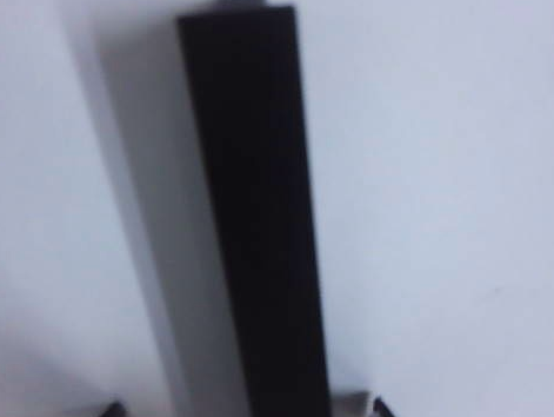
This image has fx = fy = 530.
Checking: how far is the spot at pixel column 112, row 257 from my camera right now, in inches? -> 3.6 inches
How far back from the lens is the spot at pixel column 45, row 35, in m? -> 0.072 meters
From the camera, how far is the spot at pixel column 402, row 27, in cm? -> 7.2 centimeters
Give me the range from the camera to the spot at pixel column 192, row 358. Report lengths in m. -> 0.102 meters
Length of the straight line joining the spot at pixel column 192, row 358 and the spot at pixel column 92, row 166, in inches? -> 1.6 inches
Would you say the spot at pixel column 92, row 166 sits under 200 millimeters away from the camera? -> yes
